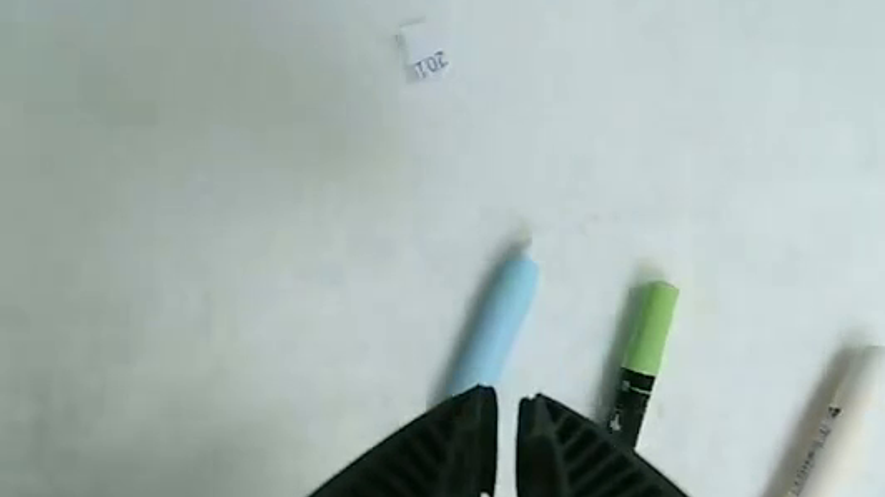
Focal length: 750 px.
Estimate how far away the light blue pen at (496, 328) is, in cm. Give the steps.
Actual span: about 1.4 cm
Edge pixels: (470, 317), (517, 338)
Span in pixels = sqrt((517 - 470)^2 + (338 - 317)^2) = 51 px
Distance from the camera = focal length * actual span / span in pixels = 750 * 1.4 / 51 = 20.6 cm
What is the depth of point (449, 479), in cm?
11.2
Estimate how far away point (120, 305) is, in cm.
20.4
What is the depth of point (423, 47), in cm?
20.1
